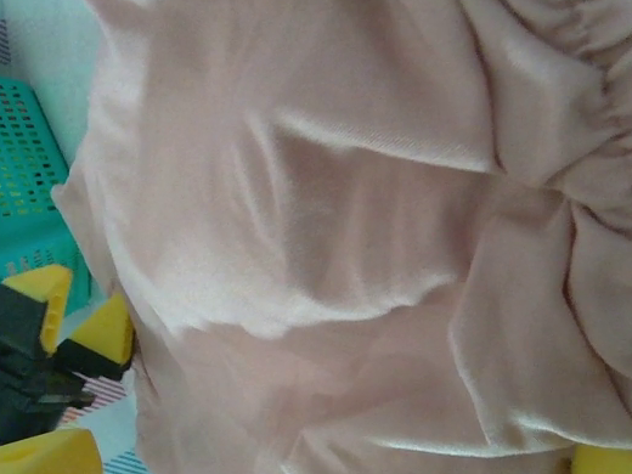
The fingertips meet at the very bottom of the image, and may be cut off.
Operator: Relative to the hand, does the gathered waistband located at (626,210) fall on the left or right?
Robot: Right.
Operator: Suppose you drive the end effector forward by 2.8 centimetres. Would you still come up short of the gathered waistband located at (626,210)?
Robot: No
